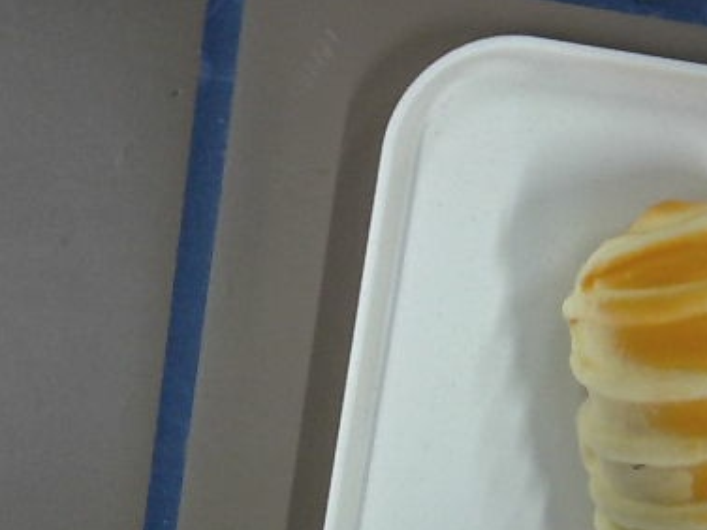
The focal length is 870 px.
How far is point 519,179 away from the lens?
0.24 m

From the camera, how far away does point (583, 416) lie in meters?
0.24

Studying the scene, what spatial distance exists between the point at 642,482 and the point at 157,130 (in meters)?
0.16

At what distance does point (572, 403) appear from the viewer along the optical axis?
0.26 meters

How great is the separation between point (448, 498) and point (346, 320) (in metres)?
0.06

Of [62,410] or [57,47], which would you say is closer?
[57,47]

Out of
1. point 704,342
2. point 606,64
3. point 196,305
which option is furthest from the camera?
point 196,305

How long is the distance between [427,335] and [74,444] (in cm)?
11.0

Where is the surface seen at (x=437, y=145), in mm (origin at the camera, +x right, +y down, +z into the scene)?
(23, -33, 242)

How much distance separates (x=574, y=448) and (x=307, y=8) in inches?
5.86

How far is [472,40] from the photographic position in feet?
0.78

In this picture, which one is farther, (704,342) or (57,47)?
(57,47)

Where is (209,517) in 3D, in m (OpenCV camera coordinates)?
(-0.044, 0.077, 0.269)

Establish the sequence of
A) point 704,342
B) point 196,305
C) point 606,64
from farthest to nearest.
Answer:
point 196,305 → point 606,64 → point 704,342

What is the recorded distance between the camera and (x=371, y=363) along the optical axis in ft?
0.83

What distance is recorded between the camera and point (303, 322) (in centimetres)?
25.5

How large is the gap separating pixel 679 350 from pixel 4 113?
0.19 m

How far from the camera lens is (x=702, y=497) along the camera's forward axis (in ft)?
0.71

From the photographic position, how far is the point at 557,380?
256 mm

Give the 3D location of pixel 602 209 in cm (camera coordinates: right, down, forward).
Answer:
(7.0, -1.6, 24.5)

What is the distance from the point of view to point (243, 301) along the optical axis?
0.25m

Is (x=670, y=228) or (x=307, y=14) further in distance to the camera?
(x=307, y=14)

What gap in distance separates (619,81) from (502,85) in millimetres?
32
